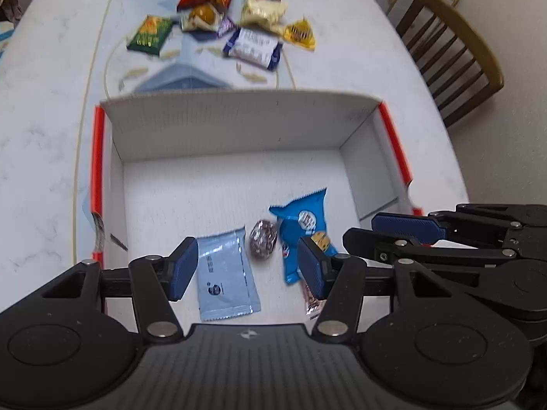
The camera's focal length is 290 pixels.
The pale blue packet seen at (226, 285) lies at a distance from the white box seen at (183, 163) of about 14cm.
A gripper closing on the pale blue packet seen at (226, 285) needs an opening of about 5cm.
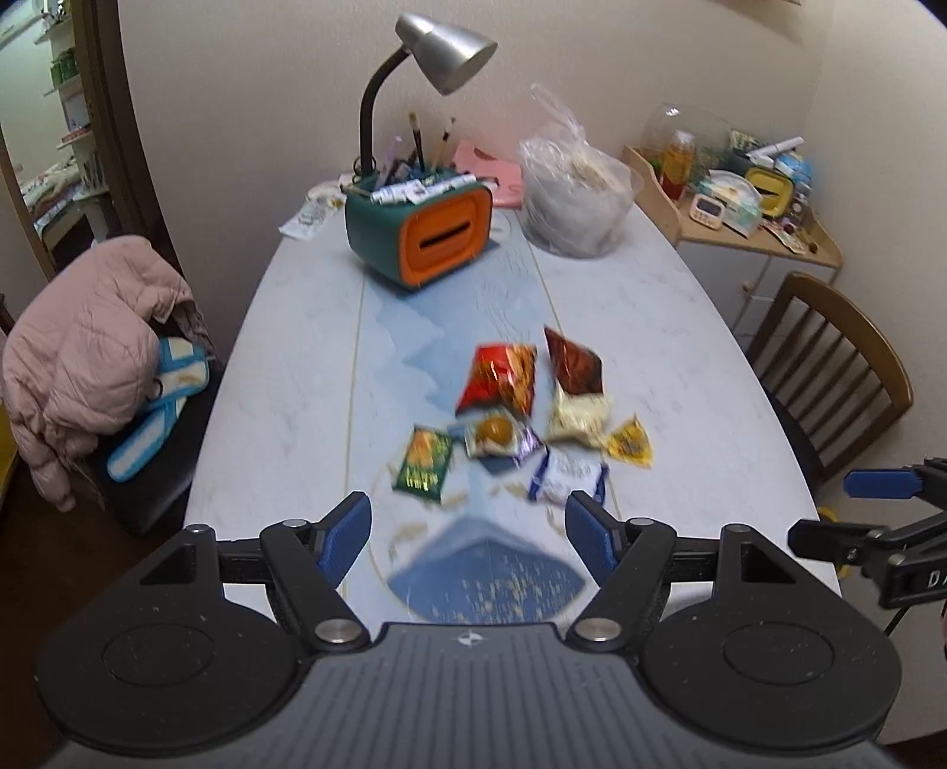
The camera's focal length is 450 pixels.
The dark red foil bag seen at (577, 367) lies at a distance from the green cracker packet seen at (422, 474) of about 21cm.
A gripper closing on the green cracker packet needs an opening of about 5cm.
